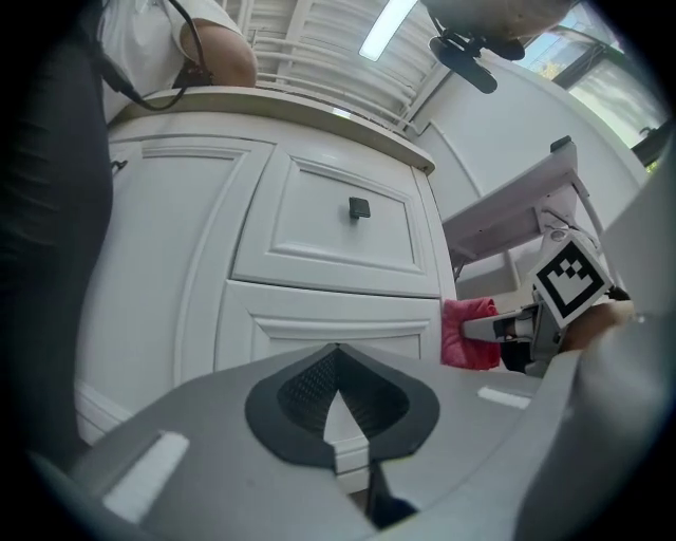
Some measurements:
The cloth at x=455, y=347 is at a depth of 7.3 in.
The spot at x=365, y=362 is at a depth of 3.1 in.
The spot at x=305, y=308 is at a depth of 6.1 in.
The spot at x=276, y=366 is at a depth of 2.8 in.
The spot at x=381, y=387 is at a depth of 2.5 in.
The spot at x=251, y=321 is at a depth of 5.3 in.
